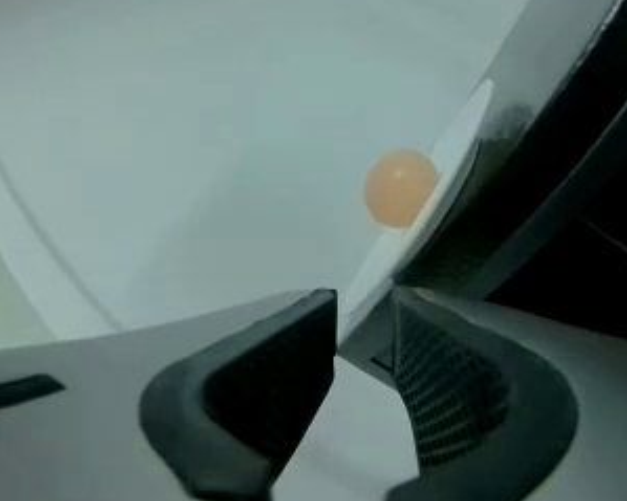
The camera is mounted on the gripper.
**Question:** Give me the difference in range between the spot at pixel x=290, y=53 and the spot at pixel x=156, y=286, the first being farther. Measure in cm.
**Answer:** Around 14.7 centimeters.

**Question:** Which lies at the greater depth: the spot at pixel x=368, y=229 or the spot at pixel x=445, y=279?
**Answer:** The spot at pixel x=368, y=229.

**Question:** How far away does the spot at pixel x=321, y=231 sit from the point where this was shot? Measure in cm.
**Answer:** Around 64.7 centimeters.

